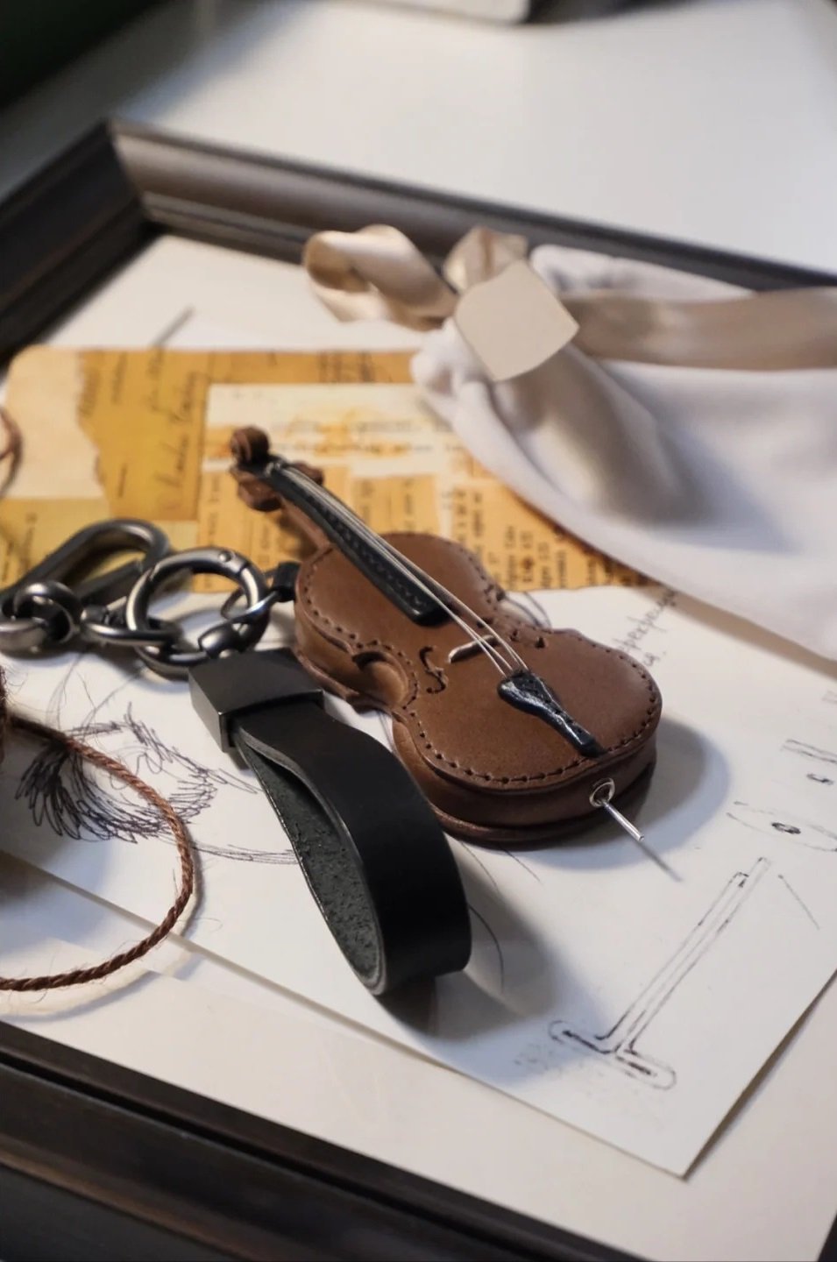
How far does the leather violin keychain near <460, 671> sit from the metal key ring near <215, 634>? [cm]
About 4.7 centimetres.
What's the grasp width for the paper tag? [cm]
About 2.4 centimetres.
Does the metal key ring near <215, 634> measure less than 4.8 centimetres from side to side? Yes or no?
Yes.
